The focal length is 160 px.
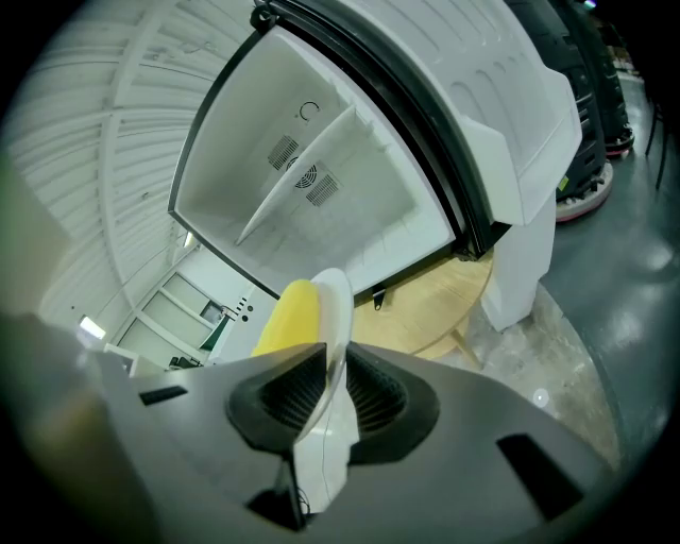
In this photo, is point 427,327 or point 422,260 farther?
point 422,260

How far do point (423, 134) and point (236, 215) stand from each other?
43.4cm

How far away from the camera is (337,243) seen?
50.9 cm

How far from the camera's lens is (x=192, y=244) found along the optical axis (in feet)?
12.598

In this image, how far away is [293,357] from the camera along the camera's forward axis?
81 mm

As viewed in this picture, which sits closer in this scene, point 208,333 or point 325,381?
point 325,381

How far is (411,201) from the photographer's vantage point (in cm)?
36.0

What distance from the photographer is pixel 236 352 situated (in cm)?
191.1

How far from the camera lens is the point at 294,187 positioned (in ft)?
1.328

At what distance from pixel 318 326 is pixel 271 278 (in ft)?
0.920

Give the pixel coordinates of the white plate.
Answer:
[337,302]

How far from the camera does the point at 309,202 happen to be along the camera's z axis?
0.434 meters

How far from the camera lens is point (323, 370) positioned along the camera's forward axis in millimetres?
102

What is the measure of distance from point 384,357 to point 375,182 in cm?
40.9

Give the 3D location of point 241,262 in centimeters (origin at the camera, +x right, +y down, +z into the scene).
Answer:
(-22.1, -1.3, 33.1)

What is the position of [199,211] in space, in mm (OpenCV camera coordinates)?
(-319, -129, 286)

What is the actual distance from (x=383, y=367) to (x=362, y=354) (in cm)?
1.8

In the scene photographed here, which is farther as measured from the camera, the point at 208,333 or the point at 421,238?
the point at 208,333

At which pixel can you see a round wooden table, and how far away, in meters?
(446, 304), 0.234 meters

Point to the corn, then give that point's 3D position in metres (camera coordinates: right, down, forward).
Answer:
(289, 317), at (-0.043, 0.042, 0.133)
